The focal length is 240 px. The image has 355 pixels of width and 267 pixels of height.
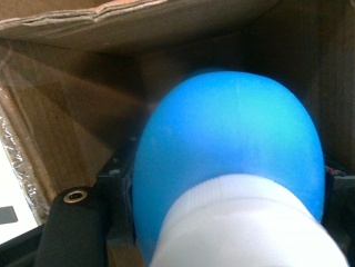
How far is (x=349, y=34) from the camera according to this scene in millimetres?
64

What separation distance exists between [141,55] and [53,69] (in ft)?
0.400

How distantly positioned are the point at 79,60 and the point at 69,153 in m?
0.042

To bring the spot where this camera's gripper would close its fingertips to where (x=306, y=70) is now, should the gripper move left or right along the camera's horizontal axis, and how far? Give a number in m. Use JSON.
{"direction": "right", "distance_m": 0.035}

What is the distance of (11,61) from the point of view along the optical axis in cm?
6.7

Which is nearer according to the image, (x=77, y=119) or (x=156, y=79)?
(x=77, y=119)

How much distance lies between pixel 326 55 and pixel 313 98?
2.0 centimetres

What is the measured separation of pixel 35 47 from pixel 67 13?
2.8cm

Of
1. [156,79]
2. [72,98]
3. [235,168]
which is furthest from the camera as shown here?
[156,79]

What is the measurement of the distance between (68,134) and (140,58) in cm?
13.7

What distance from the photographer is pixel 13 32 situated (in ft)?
0.202

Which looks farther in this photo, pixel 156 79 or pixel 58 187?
pixel 156 79

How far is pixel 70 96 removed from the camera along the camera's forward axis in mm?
94

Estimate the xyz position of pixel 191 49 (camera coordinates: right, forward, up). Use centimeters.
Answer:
(1.2, 20.5, 7.2)

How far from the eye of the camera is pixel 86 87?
0.108 metres

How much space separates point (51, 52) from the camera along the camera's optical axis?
8.5cm

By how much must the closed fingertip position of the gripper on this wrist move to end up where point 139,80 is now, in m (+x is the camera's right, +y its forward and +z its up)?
(-0.048, 0.090, 0.052)

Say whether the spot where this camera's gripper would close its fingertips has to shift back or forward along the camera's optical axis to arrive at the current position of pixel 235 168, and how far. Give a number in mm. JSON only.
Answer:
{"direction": "back", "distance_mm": 51}

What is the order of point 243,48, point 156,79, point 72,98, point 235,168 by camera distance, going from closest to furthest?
1. point 235,168
2. point 72,98
3. point 243,48
4. point 156,79

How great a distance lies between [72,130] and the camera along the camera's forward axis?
3.61 inches

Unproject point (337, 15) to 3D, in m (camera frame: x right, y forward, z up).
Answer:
(0.047, 0.068, 0.035)

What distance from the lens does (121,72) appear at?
6.24 inches

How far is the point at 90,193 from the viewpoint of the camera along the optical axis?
69 mm

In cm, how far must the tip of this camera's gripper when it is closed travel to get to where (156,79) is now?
12.1

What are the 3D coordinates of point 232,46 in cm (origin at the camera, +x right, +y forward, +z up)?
(4.6, 20.0, 7.3)

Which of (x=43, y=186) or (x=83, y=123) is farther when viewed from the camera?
(x=83, y=123)
